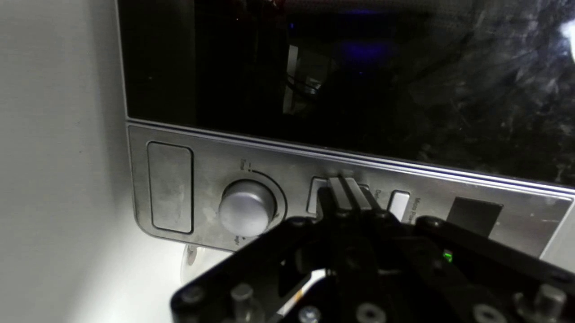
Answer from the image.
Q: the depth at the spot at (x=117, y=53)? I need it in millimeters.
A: 193 mm
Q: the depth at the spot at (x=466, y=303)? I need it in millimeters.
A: 78 mm
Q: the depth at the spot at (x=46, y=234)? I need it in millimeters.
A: 165 mm
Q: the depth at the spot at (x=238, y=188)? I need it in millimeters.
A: 186 mm
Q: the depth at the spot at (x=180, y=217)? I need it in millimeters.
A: 211 mm
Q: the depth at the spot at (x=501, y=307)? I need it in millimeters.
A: 78 mm
